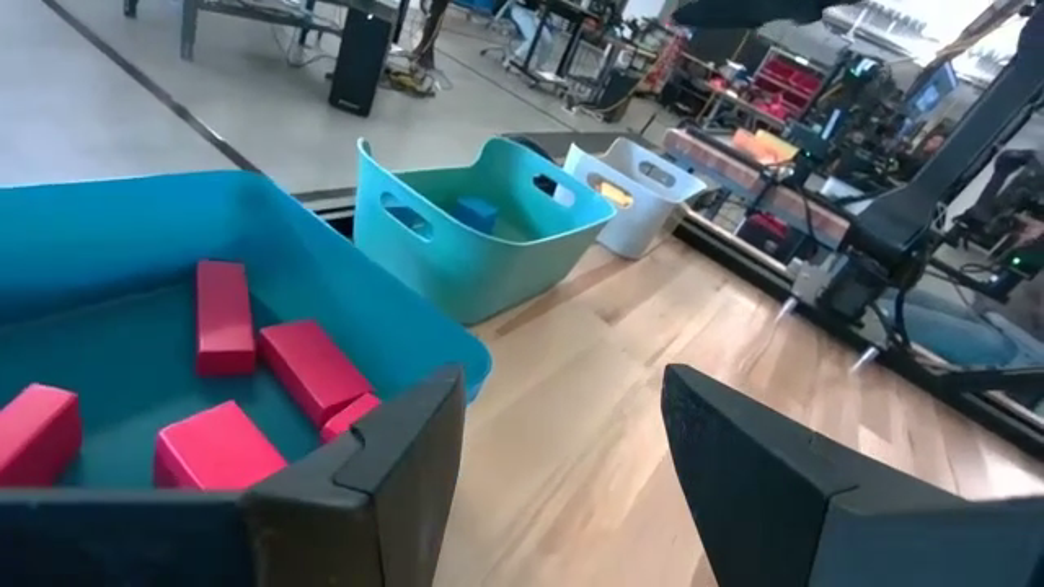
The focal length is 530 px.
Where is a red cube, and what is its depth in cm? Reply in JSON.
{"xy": [320, 377], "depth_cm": 25.6}
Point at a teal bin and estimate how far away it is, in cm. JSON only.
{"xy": [473, 269], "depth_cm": 32.4}
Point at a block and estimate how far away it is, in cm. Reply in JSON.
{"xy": [41, 429], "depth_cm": 17.1}
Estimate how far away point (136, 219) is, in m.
0.252
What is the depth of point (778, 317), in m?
0.629
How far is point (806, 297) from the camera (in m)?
0.667
